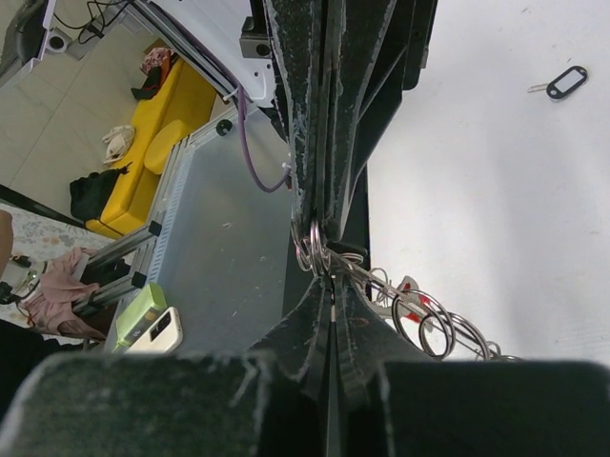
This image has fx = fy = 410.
When you look at this picture and think about how far things are from the camera, which would you say is nearer, pixel <259, 243> or pixel <549, 277>? Answer in a sentence.
Measured from the camera, the closer of pixel <259, 243> and pixel <549, 277> is pixel <549, 277>.

When you look at this picture and think about how far things are from the camera, which would you say is nearer, pixel <578, 179> or pixel <168, 302>? Answer in a sentence.
Measured from the camera, the closer of pixel <578, 179> and pixel <168, 302> is pixel <578, 179>.

How far does the camera sit from pixel <179, 76>? Answer in a sentence.
The distance between the lens and pixel <179, 76> is 296 cm.

How far does the camera sit from pixel <72, 143>? Answer in a sentence.
Along the camera's viewing axis, pixel <72, 143> is 272 cm out.

what is distance of pixel <183, 78> to the camera
Answer in a sentence.
Pixel <183, 78> appears at a camera distance of 299 cm.

